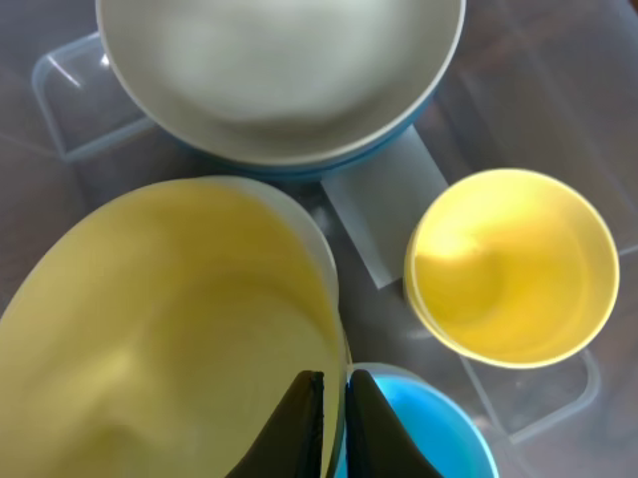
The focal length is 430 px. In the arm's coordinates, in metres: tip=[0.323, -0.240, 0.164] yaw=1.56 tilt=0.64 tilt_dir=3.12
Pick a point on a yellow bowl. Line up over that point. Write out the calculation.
Yellow bowl: pixel (512, 267)
Spot straight below the gripper: (320, 348)
Gap right in the image ≈ 0.101 m
Gap up in the image ≈ 0.045 m
Image right, in the arm's axes = (cos(yaw), sin(yaw)) = (cos(1.56), sin(1.56)) = (0.011, 1.000)
Image up, in the arm's axes = (-sin(yaw), cos(yaw)) = (-1.000, 0.011)
Move = gap right × image right + gap up × image up = 0.101 × (0.011, 1.000) + 0.045 × (-1.000, 0.011) = (-0.044, 0.101) m
Goal = tip + move = (0.323, -0.240) + (-0.044, 0.101) = (0.279, -0.139) m
Distance to move = √((-0.044)² + 0.101²) = 0.110 m
Lined up to begin with (within 0.02 m)? 0.110 ≥ 0.02, so no
